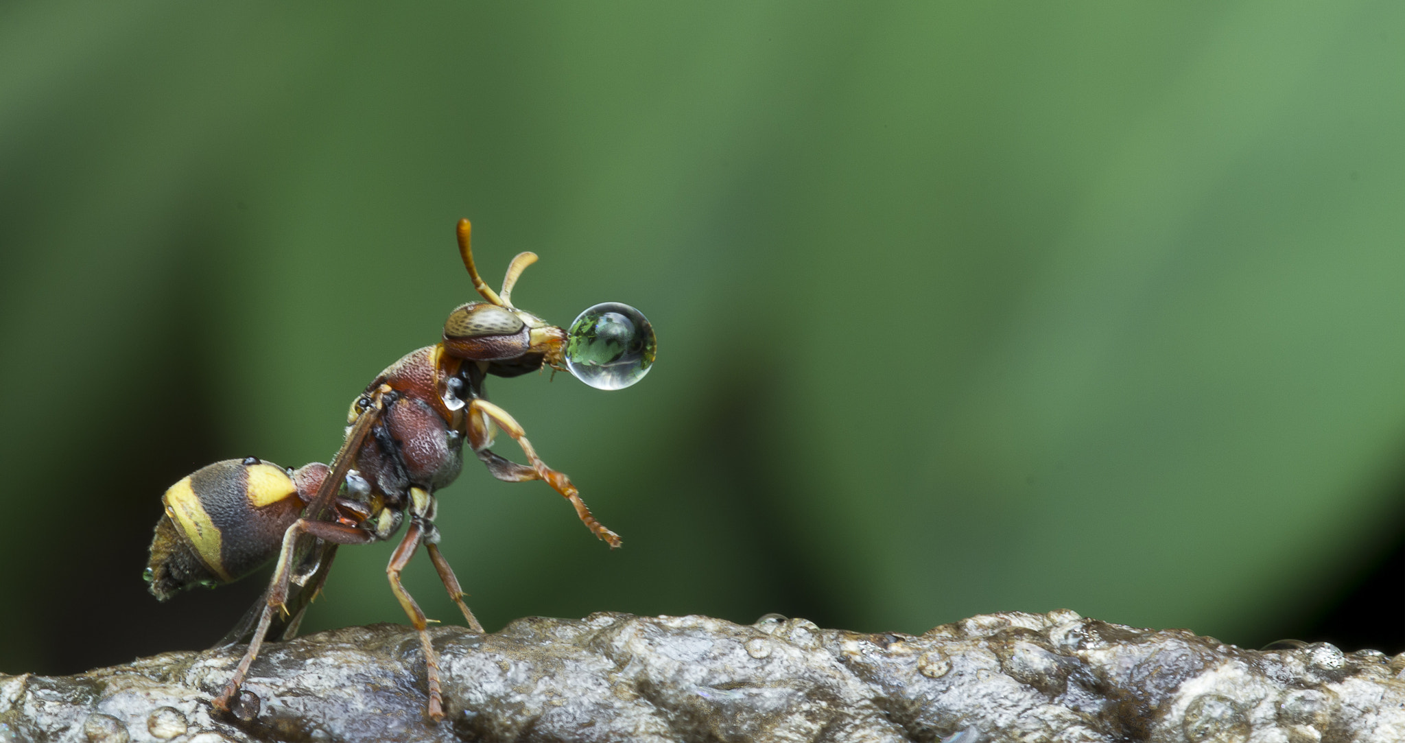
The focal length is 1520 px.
3D distance between the spot at pixel (1172, 182) and the spot at pixel (427, 420):
18 millimeters
estimated depth of the wasp:
33 millimeters
the spot at pixel (427, 420) depth:
33 millimeters
the spot at pixel (1172, 182) camera depth:
36 millimeters
line length the spot at pixel (1192, 20) to the wasp at (388, 468):
21 millimeters
the spot at pixel (1192, 20) distance to camera:
36 millimeters
sensor-to-spot at pixel (510, 84) distance:
37 millimeters
